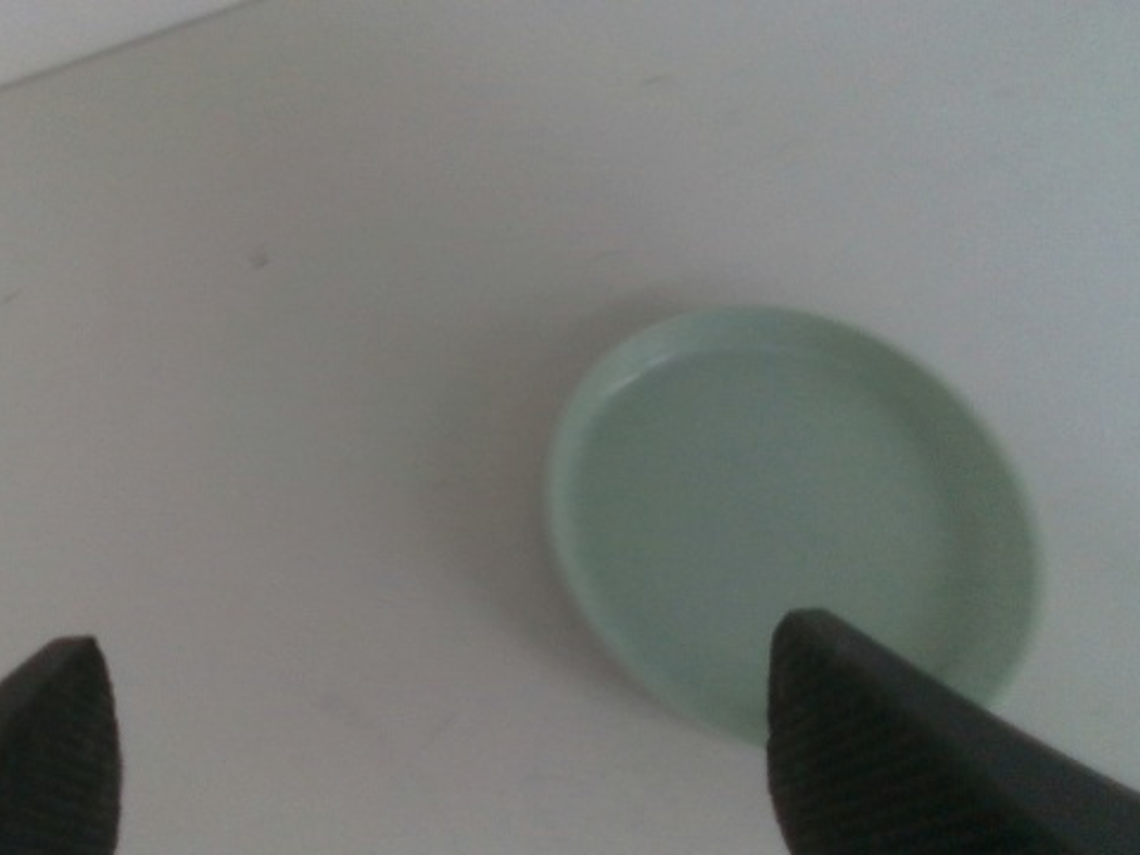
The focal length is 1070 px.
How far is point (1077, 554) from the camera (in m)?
0.447
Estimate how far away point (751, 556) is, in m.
0.443
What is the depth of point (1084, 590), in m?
0.440
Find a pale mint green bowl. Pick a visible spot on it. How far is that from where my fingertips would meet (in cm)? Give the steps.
Where the fingertips would meet: at (450, 708), depth ≈ 11.9 cm
Pale mint green bowl: at (782, 478), depth ≈ 46.0 cm
Forward = object depth - fingertip depth = 46.0 - 11.9 = 34.1 cm
Right of the fingertips ≈ 15.3 cm
Down from the fingertips ≈ -1.0 cm
Distance = √(forward² + right² + down²) = √(34.1² + 15.3² + (-1.0)²) = 37.4 cm
